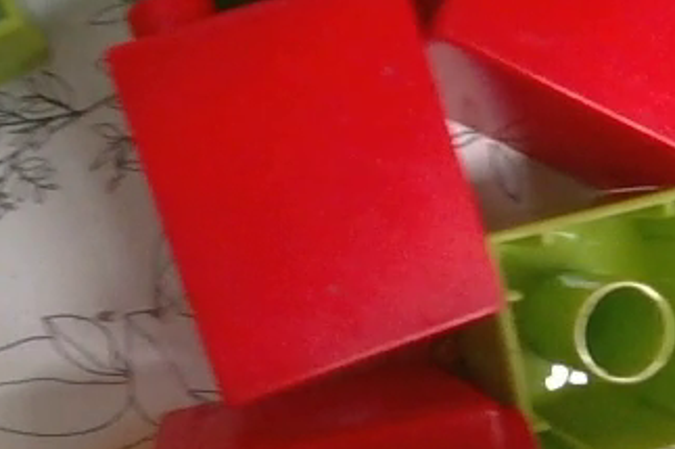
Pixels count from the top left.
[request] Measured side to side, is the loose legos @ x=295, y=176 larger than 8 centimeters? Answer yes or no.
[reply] no
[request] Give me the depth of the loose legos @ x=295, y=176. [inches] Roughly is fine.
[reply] 3 inches
